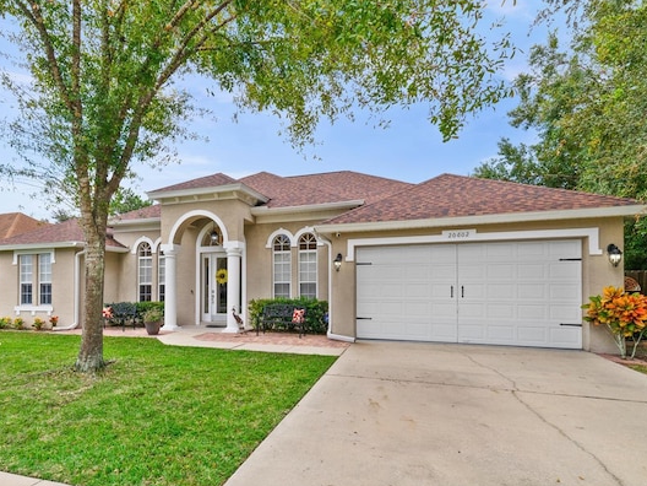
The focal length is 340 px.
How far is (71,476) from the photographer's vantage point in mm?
2793

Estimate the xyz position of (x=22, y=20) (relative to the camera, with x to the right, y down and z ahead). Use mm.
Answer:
(-5372, -3961, 6082)

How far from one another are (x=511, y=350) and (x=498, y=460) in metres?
5.11

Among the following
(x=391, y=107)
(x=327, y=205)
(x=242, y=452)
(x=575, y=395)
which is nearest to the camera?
(x=242, y=452)

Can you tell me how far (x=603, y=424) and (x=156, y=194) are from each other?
38.9 feet

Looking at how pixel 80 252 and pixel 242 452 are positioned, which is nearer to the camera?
pixel 242 452

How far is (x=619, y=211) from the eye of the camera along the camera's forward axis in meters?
7.01

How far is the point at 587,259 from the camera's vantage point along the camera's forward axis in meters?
7.37

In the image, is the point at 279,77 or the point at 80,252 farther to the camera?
the point at 80,252

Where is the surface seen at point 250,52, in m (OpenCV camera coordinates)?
(-1.45, -3.77, 6.79)

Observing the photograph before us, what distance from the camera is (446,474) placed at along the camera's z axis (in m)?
2.87

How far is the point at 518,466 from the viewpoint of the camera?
2.98m

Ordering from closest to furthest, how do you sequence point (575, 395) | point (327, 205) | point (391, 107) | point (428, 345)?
1. point (575, 395)
2. point (391, 107)
3. point (428, 345)
4. point (327, 205)

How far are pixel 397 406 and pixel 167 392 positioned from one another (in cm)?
328

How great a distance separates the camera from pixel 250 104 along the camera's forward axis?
832 centimetres

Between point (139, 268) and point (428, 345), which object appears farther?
point (139, 268)

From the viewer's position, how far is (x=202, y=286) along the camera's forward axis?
12300mm

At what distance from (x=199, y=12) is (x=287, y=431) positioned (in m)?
7.18

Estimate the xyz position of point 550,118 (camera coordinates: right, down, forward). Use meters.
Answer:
(9.70, -5.29, 14.63)

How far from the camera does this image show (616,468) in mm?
2983

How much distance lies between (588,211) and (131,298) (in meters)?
14.3

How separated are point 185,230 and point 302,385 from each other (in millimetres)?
8474

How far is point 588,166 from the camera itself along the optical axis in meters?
11.2
